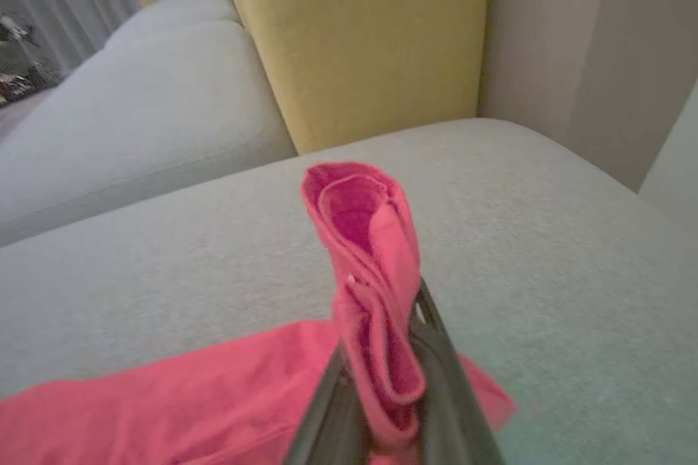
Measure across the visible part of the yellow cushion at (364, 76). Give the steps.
Physical size: about 31.6 cm
Edges: (267, 76), (479, 76)
Size in the image = 479 - 267 = 212 px
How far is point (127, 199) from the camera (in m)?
0.46
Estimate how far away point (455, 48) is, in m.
0.45
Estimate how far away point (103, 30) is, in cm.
252.6
